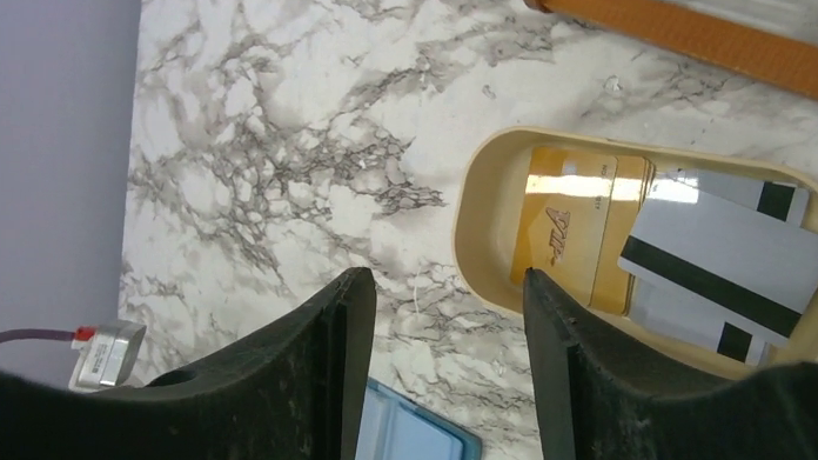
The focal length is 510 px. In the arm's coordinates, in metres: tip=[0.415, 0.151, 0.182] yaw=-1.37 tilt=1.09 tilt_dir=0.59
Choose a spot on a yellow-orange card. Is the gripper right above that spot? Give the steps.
Yellow-orange card: pixel (570, 174)
Where the gripper would land: (625, 268)
Error right in the image ≈ -0.030 m
Error up in the image ≈ 0.054 m
Image right, in the arm's axes = (cos(yaw), sin(yaw)) = (cos(-1.37), sin(-1.37)) = (0.199, -0.980)
Image up, in the arm's axes = (-sin(yaw), cos(yaw)) = (0.980, 0.199)
Move = error right × image right + error up × image up = -0.030 × (0.199, -0.980) + 0.054 × (0.980, 0.199) = (0.047, 0.040) m
Goal = tip + move = (0.415, 0.151) + (0.047, 0.040) = (0.462, 0.191) m
Length of the move = √(0.047² + 0.040²) = 0.062 m
Lined up (within 0.02 m)? 0.062 ≥ 0.02, so no
